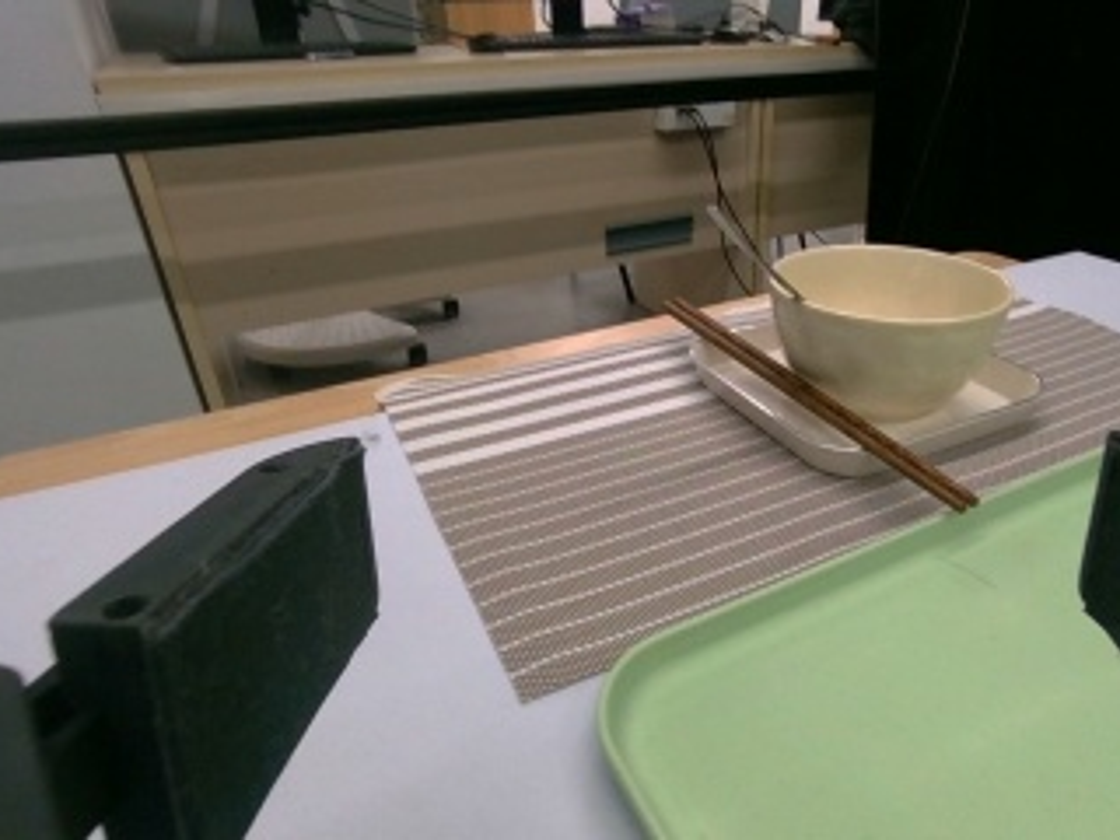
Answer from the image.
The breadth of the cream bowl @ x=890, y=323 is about 100 mm.
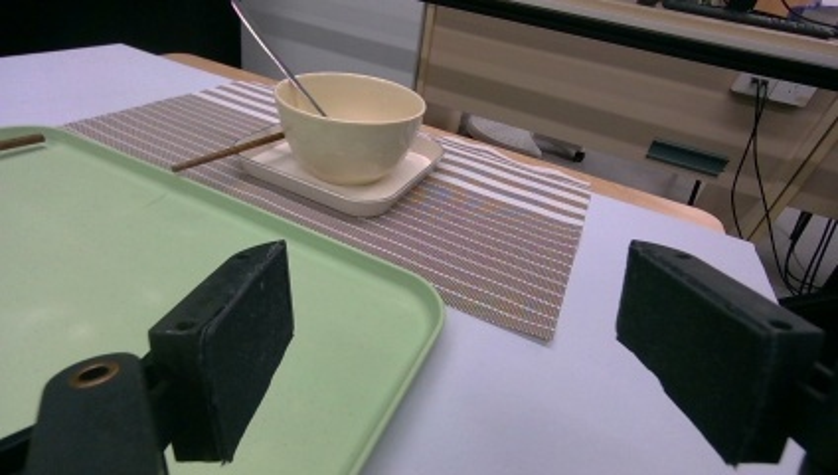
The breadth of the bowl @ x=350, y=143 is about 100 mm.
